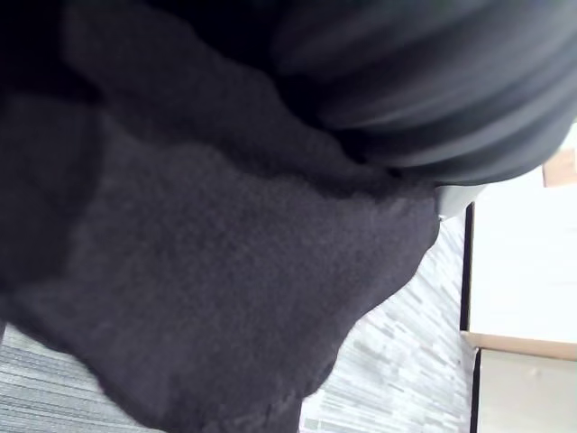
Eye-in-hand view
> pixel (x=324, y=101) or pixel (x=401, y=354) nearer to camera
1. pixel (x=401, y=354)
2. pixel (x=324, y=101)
2.
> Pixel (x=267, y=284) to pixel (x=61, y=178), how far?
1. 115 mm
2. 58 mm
2.
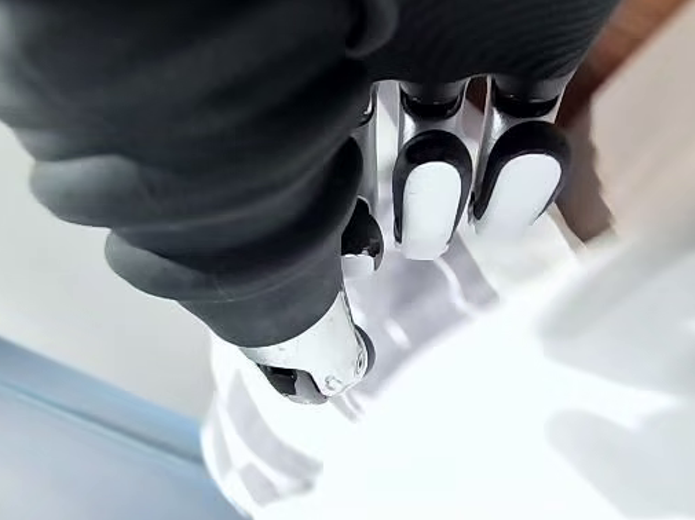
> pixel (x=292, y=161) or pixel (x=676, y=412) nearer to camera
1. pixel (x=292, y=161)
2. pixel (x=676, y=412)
1.
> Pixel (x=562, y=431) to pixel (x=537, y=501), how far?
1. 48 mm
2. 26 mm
2.
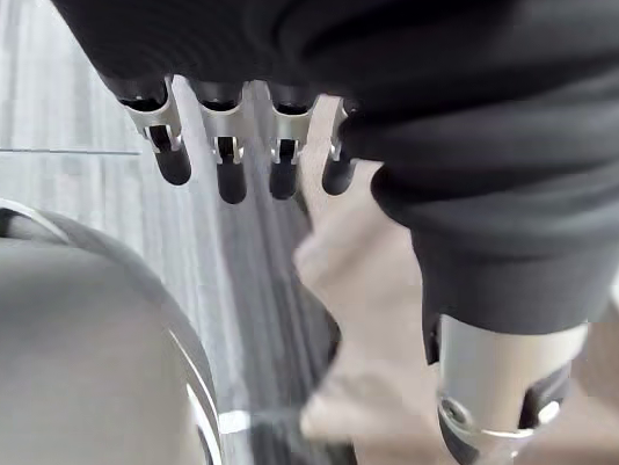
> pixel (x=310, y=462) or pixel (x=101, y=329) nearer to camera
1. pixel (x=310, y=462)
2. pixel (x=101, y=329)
2.
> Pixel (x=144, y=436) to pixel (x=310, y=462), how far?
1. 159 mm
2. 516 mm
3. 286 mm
2.
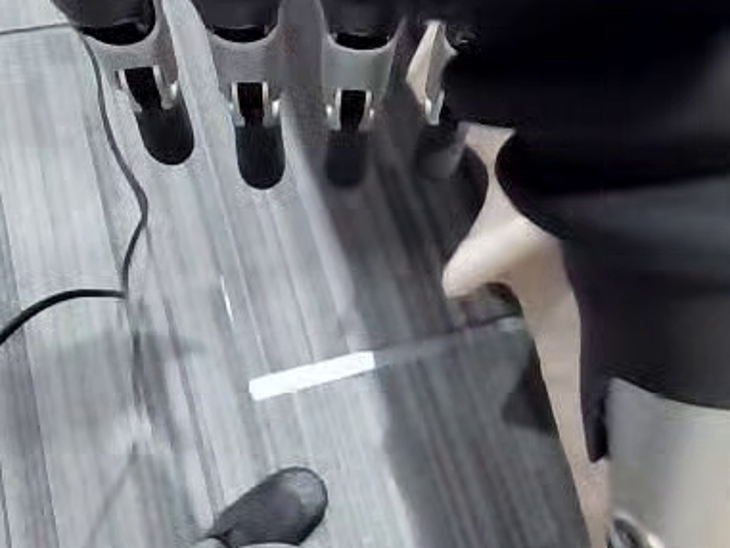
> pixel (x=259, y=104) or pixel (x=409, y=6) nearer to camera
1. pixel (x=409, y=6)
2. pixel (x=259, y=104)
1.
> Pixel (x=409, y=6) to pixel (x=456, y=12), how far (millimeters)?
7 mm
